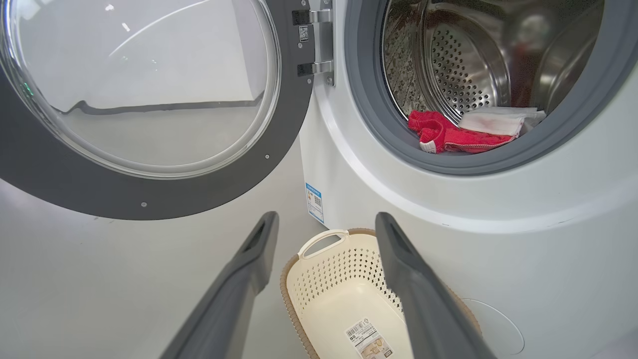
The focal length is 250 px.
farther from camera: the spot at <205, 87> than the spot at <62, 193>? yes
What distance is the spot at <535, 274> from the camera at? From the viewpoint of this photo, the spot at <535, 274> is 28.0 cm away.
In this photo, does the spot at <146, 30> lie less than 17 cm from the point the shot was taken from? no
Quick one: depth of the spot at <533, 231>? Seen from the camera, the spot at <533, 231> lies at a depth of 26.5 cm.
